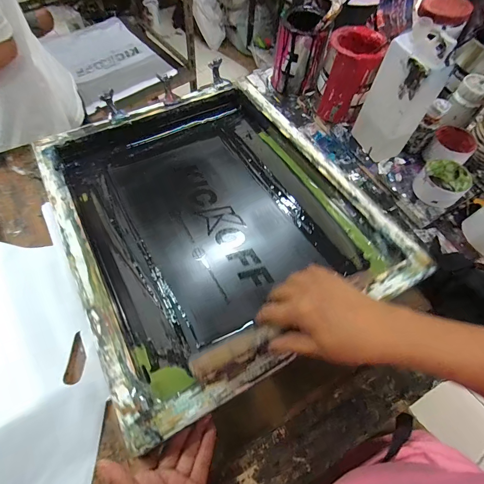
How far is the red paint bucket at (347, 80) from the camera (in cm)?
63.1
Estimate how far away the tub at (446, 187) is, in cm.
57.6
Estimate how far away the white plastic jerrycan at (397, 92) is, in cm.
54.4
